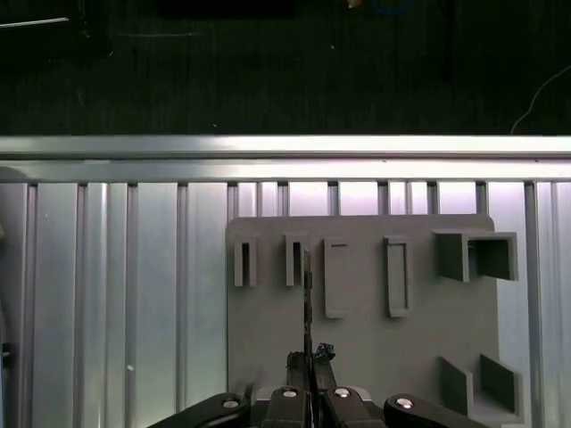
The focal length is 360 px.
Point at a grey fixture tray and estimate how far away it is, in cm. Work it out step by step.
Location: (405, 294)
Opposite edges: (227, 323), (496, 319)
Apparent span = sqrt((496 - 227)**2 + (323 - 319)**2) = 269 px
Physical span ~ 20.7 cm
Distance = focal length * physical span / apparent span = 360 * 20.7 / 269 = 27.7 cm
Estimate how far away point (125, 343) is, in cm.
27.1
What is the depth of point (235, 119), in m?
1.08
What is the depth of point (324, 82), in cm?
109.4
